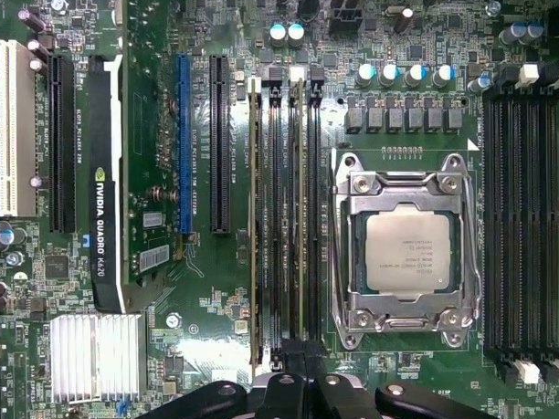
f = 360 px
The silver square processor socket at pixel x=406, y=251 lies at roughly 184 millimetres from the camera.
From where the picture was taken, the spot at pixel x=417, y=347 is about 190 millimetres away.
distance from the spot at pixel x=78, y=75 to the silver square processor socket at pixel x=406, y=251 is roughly 194 millimetres
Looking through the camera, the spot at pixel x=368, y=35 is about 193 millimetres away.
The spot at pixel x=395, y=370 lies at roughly 190 millimetres from the camera.
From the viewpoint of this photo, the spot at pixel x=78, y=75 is 189 millimetres away.
